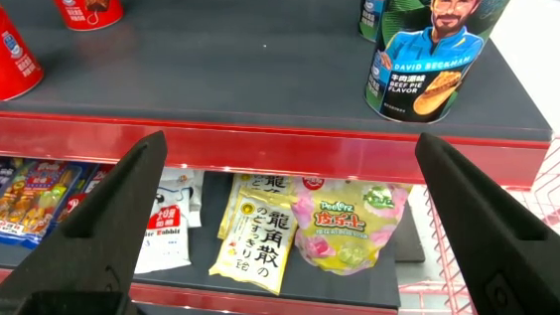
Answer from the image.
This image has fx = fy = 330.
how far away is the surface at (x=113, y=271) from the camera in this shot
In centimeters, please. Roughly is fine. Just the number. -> 8
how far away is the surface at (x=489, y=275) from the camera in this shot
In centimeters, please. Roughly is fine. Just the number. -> 9
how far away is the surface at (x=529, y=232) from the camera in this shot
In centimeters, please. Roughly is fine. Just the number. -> 8
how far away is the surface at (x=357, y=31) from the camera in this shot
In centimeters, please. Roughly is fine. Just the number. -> 35
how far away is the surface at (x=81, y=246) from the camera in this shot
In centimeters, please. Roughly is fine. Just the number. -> 7
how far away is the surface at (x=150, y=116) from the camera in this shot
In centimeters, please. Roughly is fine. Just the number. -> 27
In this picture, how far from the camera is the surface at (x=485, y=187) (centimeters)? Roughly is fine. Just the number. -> 10
